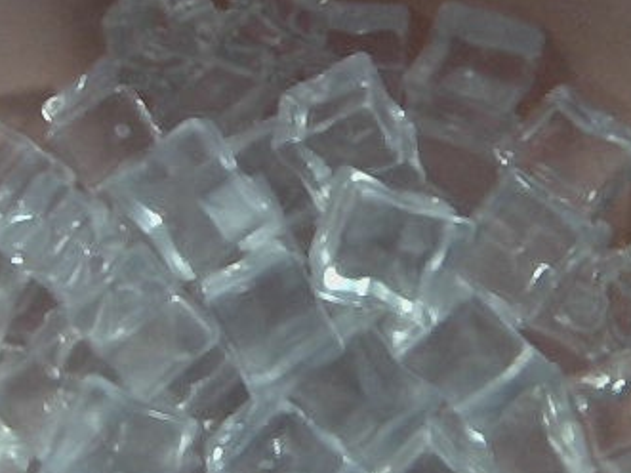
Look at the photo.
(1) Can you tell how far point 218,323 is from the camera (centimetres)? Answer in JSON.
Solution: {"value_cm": 17.7}
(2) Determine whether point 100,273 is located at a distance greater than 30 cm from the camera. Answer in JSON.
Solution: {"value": false}
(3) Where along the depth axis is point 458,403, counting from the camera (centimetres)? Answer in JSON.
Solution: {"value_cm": 19.1}
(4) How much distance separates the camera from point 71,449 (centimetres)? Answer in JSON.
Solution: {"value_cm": 18.0}
